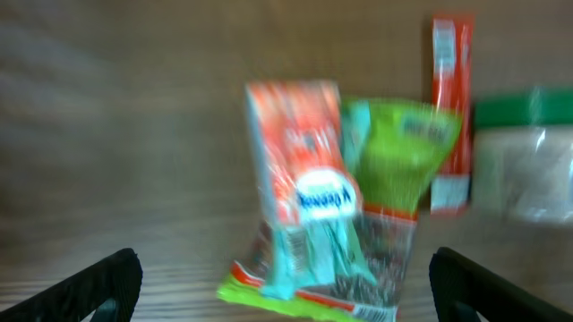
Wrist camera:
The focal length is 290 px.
Question: how much sideways and how much vertical for the gripper to target the green lid
Use millimetres. Answer in a sentence.
Answer: Aiming the tool tip at the green lid without moving forward requires 155 millimeters right and 25 millimeters up.

Question: In this image, is the red-orange packet at x=452, y=27 less than 300 millimeters from the tips of the fingers? True or false?
Answer: True.

Question: The green packet at x=400, y=135: left or right of the hand? Answer in a sentence.
Answer: To bring the tool in line with the green packet at x=400, y=135, nudge it right.

Question: How deep is the green packet at x=400, y=135 relative to the fingertips, in the gripper's pointing direction? Use millimetres. Answer in a sentence.
Answer: The fingertips would come level with the green packet at x=400, y=135 after a forward move of 132 millimeters.

